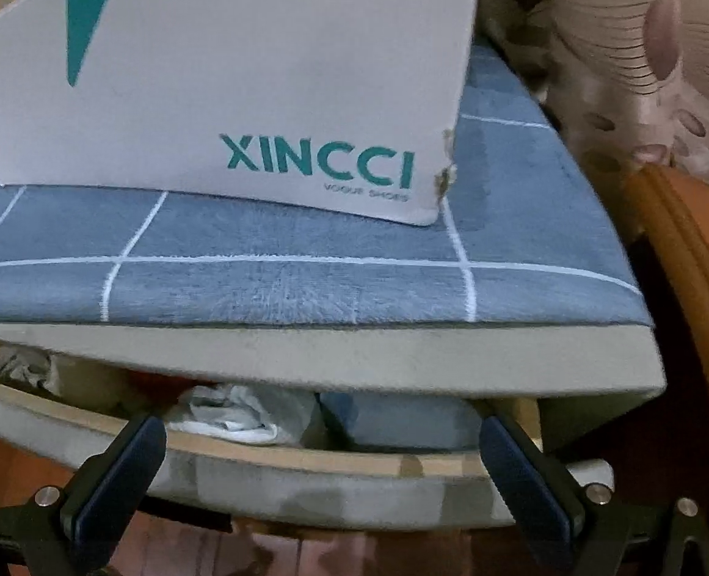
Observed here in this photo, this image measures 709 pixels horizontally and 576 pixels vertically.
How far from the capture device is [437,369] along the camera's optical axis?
0.374ft

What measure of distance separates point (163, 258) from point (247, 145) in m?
0.05

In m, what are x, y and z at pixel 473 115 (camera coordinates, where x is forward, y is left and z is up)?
(0.210, -0.076, 0.108)

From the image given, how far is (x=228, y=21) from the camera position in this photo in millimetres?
87

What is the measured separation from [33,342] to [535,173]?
24.7 cm

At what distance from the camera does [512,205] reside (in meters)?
0.16

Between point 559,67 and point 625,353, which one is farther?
point 559,67

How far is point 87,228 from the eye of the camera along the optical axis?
0.460ft

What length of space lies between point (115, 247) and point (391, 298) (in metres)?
0.11

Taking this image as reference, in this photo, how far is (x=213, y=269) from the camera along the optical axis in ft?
0.41

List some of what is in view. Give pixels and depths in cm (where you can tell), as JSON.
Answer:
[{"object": "drawer", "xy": [325, 487]}, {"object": "crumpled white-and-blue garment", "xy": [243, 410], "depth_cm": 15.4}, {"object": "white XINCCI shoe box", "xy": [234, 74], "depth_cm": 10.3}]

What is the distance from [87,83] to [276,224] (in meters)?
0.10

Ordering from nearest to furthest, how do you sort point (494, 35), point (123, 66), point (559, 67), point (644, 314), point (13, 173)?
point (123, 66) → point (644, 314) → point (13, 173) → point (559, 67) → point (494, 35)

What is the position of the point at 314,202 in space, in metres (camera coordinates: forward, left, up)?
(0.139, 0.015, 0.032)

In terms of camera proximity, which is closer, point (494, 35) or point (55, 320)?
point (55, 320)

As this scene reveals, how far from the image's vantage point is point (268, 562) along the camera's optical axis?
40.8 cm

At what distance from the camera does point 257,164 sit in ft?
0.43

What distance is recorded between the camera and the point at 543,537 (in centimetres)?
6.7
